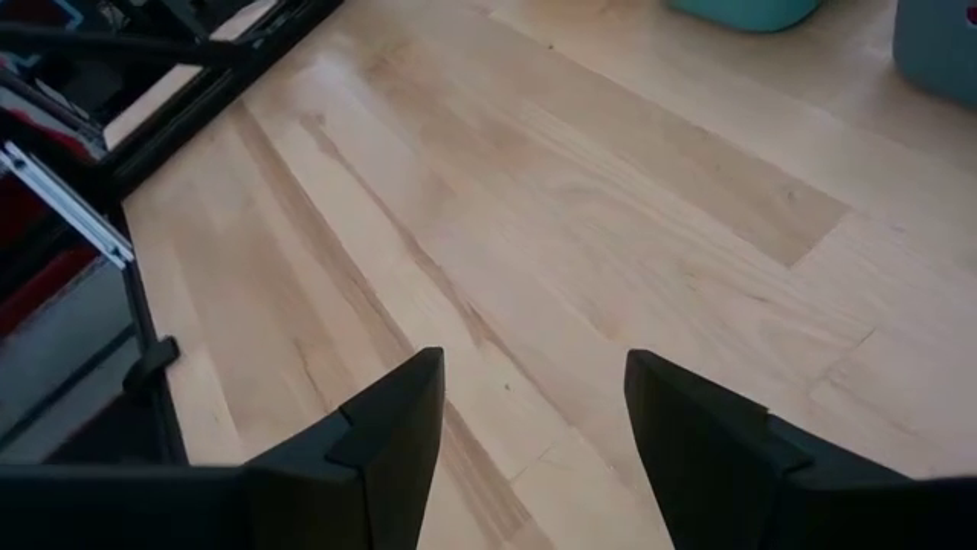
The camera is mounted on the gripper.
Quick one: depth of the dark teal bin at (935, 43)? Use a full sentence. From the viewpoint of this photo, the dark teal bin at (935, 43) is 24 centimetres away.
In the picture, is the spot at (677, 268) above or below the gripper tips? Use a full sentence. The spot at (677, 268) appears above the gripper tips in the picture.
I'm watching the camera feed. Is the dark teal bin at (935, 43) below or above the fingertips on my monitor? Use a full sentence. The dark teal bin at (935, 43) appears above the fingertips in the image.
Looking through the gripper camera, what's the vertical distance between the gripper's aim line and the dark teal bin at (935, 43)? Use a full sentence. Relative to where the jaws point in the wrist view, the dark teal bin at (935, 43) is 8 centimetres up.
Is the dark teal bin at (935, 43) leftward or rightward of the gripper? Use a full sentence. To bring the tool in line with the dark teal bin at (935, 43), nudge it right.
